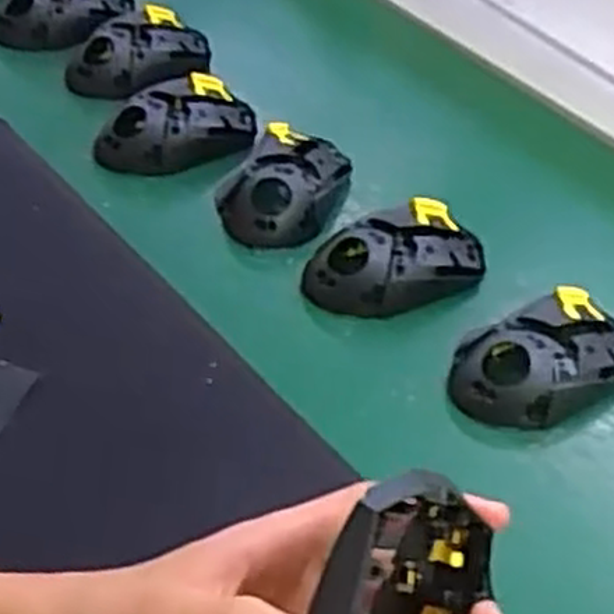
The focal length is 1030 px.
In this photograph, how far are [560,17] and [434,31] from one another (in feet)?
0.404

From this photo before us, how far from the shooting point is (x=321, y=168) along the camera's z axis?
683 mm

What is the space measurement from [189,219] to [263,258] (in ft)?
0.183

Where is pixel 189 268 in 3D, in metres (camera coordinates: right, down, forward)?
(-0.073, -0.024, 0.635)

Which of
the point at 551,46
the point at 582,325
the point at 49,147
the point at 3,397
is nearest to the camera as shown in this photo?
the point at 3,397

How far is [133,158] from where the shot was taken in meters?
0.691

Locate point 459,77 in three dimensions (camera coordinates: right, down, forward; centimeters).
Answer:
(11.9, -18.0, 82.5)

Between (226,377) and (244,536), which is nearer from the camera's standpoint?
(244,536)

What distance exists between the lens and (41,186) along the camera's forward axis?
2.132 ft

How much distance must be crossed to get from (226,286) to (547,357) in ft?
0.636

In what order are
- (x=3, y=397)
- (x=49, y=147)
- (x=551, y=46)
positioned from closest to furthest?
(x=3, y=397)
(x=49, y=147)
(x=551, y=46)

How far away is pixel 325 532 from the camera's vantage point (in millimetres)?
364

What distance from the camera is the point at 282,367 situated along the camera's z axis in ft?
1.992

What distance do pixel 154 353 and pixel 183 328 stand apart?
0.084ft

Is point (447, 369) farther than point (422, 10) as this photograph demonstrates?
No

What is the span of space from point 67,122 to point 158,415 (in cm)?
28.8

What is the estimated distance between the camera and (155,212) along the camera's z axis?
0.661 metres

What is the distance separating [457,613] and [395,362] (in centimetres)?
26.5

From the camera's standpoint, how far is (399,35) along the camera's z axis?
0.867 m

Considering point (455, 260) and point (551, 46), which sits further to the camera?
point (551, 46)

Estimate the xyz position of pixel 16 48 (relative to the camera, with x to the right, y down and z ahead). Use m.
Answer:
(-0.225, -0.200, 0.786)

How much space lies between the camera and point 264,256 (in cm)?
64.8

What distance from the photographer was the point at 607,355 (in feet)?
1.927
